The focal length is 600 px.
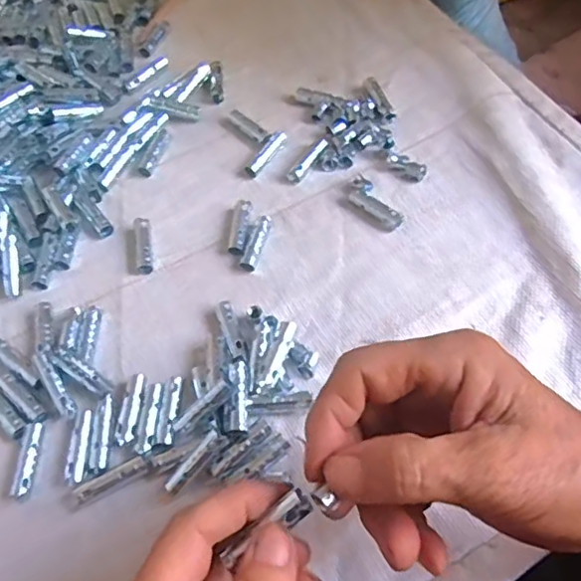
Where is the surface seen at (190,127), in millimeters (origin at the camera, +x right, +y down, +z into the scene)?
(-75, -122, 452)

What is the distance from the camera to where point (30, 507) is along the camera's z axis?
0.315 metres

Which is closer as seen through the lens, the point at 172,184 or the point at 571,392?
the point at 571,392

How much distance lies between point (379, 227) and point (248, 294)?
9.8 cm

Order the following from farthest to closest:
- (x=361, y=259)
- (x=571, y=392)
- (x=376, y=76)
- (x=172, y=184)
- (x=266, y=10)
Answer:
(x=266, y=10) → (x=376, y=76) → (x=172, y=184) → (x=361, y=259) → (x=571, y=392)

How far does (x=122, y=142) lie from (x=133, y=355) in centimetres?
16.9

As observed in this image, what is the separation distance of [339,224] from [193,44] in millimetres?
225

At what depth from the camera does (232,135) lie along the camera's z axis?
1.460ft

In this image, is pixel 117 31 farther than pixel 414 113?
Yes

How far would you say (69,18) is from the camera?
52.4 cm

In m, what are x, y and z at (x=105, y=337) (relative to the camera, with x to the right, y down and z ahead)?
(-0.111, 0.029, 0.363)

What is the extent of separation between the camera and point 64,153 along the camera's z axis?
1.383ft

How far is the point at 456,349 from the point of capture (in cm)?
21.4

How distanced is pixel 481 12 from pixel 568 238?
2.485ft

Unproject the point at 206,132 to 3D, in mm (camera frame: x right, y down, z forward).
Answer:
(-63, -118, 449)

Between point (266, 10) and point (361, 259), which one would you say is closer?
point (361, 259)

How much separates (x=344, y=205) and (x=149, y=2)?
27.6 centimetres

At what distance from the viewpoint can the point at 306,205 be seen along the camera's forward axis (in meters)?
0.412

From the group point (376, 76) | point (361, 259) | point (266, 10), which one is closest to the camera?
point (361, 259)

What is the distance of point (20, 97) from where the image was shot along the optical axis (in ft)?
1.481

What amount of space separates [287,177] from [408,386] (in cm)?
24.2

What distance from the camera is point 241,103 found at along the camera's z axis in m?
0.464

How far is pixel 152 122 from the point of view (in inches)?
17.59
